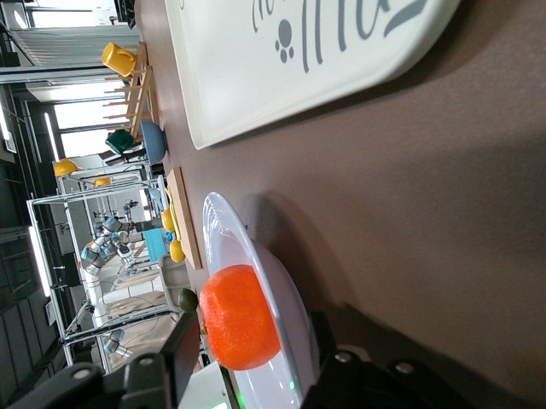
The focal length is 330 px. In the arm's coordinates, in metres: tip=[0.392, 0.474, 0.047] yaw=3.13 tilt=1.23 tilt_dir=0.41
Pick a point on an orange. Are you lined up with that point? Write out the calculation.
Orange: pixel (240, 318)
Spot straight below the gripper: (290, 313)
Error right in the picture: about -0.033 m
Error up in the picture: about -0.029 m
Picture right, in the arm's axes = (cos(yaw), sin(yaw)) = (cos(3.13), sin(3.13)) = (-1.000, 0.012)
Picture up, in the arm's axes = (-sin(yaw), cos(yaw)) = (-0.012, -1.000)
Move = error right * picture right + error up * picture up = -0.033 * (-1.000, 0.012) + (-0.029) * (-0.012, -1.000) = (0.033, 0.029) m
Target = tip + move = (0.392, 0.474) + (0.033, 0.029) = (0.425, 0.503) m
Distance to move = sqrt(0.033^2 + 0.029^2) = 0.044 m
Lined up (within 0.02 m)? 0.044 >= 0.02, so no
